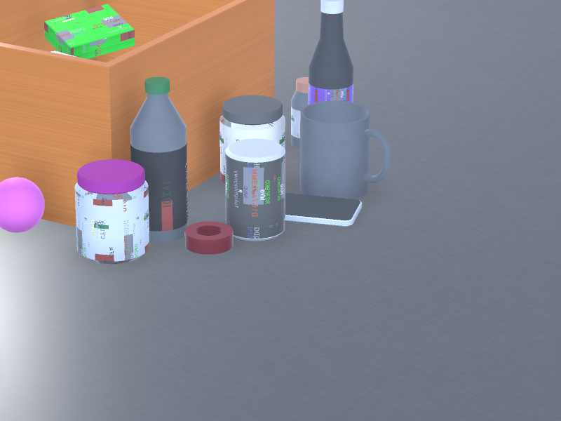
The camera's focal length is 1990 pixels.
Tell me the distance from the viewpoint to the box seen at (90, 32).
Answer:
8.8 feet
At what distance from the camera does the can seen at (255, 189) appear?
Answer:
8.0 feet
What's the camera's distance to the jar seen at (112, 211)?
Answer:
7.7 feet
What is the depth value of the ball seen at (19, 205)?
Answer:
8.0 feet
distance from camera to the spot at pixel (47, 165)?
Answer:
8.1 feet
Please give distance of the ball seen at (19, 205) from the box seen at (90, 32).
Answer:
1.1 feet
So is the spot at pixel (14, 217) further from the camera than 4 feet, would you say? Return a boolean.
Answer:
true
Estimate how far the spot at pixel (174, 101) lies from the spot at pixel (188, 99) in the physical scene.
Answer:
0.1 feet
